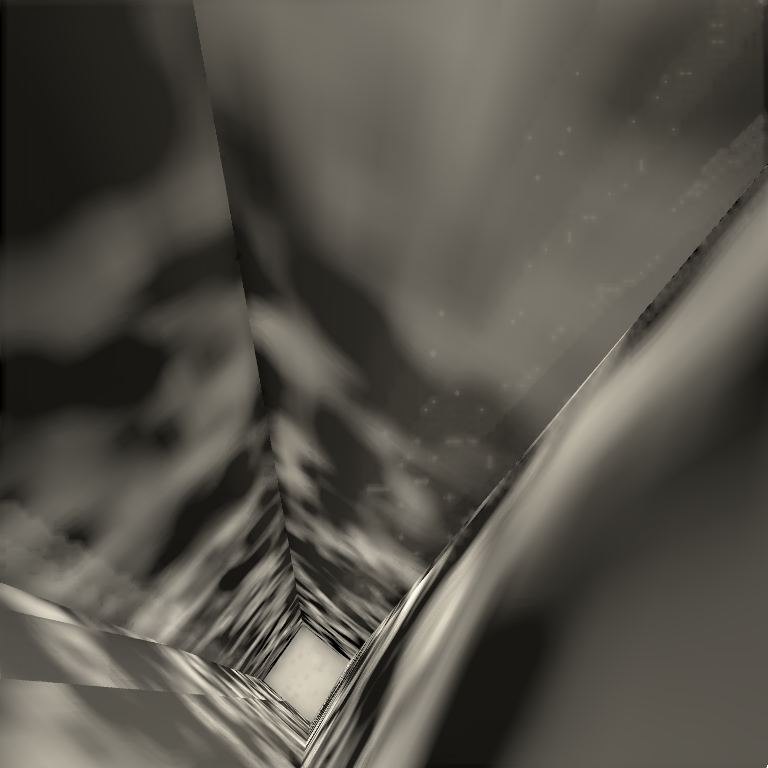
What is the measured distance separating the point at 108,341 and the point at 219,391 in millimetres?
57

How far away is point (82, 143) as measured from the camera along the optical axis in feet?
0.273

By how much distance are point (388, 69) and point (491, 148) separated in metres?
0.021

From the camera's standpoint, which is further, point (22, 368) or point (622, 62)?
point (22, 368)

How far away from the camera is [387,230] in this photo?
3.78 inches

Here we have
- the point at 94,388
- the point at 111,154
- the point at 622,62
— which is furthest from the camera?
the point at 94,388

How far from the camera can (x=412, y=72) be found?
2.82 inches

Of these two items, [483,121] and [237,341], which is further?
[237,341]

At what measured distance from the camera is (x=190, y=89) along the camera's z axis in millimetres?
95

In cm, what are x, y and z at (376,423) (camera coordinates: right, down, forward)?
(-0.3, 1.4, 15.5)

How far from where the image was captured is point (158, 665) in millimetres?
190

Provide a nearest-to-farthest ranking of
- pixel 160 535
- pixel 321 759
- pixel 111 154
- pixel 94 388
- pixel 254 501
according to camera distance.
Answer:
pixel 111 154 < pixel 94 388 < pixel 321 759 < pixel 160 535 < pixel 254 501

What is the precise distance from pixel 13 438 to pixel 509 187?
4.68 inches

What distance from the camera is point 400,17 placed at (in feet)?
0.221

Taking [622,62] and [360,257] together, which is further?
[360,257]

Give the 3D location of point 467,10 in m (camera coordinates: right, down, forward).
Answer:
(0.012, -0.052, 0.062)

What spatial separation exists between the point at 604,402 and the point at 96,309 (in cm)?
10.8

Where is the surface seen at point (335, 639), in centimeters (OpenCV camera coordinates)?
(-7.1, 37.3, 65.7)

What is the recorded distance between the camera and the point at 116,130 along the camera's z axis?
8.7cm

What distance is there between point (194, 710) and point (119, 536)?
0.235 feet

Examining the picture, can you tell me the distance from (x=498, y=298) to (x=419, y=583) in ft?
0.538

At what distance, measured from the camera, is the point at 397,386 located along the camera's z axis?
0.435ft

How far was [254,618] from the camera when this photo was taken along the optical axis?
42.8 centimetres
